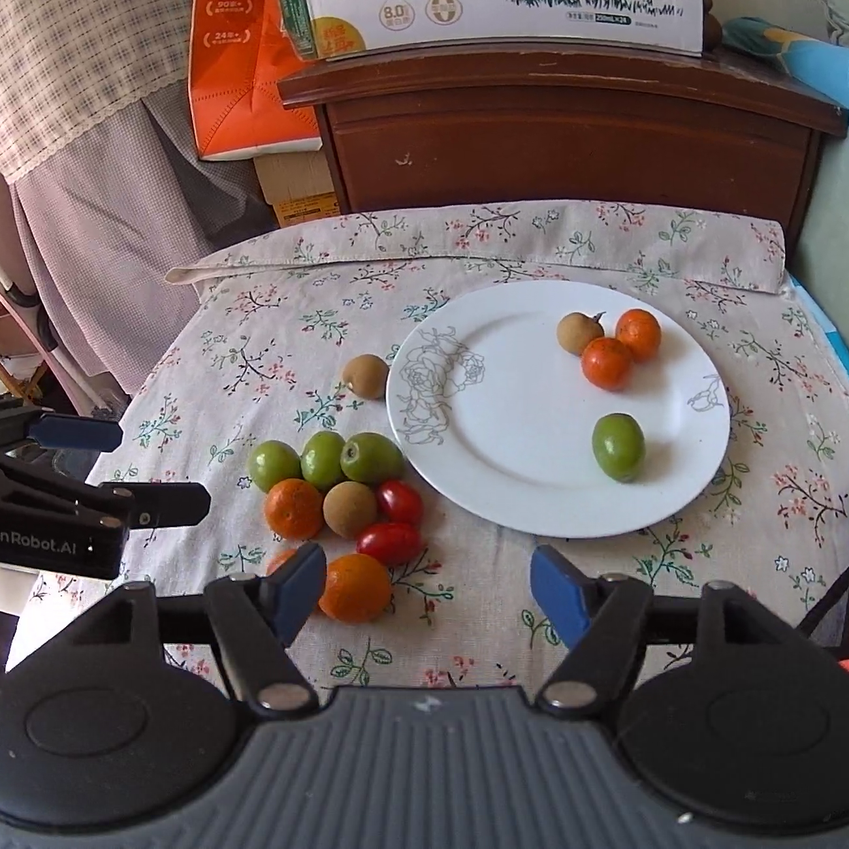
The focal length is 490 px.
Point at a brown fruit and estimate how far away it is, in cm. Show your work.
Pixel: (350, 508)
Endpoints: (329, 527), (371, 490)
Span in pixels = √((371 − 329)² + (527 − 490)²) = 56 px
Actual span ≈ 2.8 cm
Distance from the camera = focal length × actual span / span in pixels = 490 × 2.8 / 56 = 24.5 cm
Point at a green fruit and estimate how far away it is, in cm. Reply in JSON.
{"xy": [618, 446], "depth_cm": 22.7}
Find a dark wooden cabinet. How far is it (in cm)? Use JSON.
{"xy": [571, 151], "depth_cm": 34.3}
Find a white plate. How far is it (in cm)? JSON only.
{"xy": [499, 451], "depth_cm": 26.2}
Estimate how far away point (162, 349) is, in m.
0.62
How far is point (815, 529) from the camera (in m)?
0.21
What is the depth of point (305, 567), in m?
0.11
